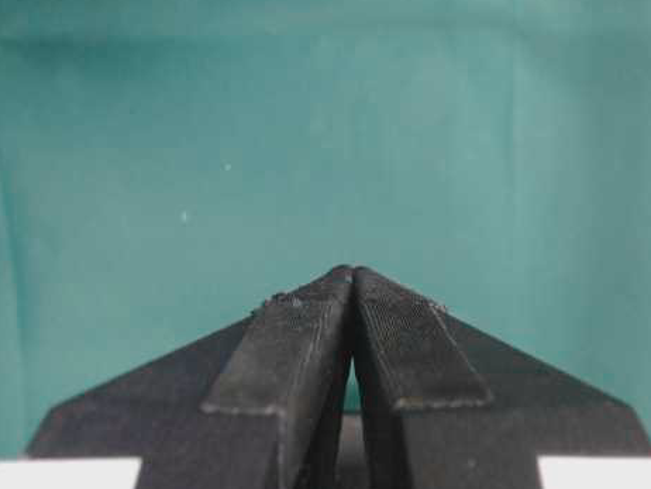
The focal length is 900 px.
(1) camera to pixel column 188, row 121 distance pls
(Unit: inches)
Solution: 17.1 in
(2) How far back from the lens is pixel column 382, row 30 in inches?
Solution: 16.7 in
(3) How far away from the viewer does pixel column 300, row 175 sit in inches?
Solution: 17.2 in
(4) how far away is pixel column 636, row 324 from the camera in this shot
(Unit: inches)
Solution: 17.7 in
(5) Camera-to-pixel column 75, row 282 range in inches?
Solution: 17.6 in
(6) Pixel column 502, row 207 — depth in inches?
Solution: 17.3 in
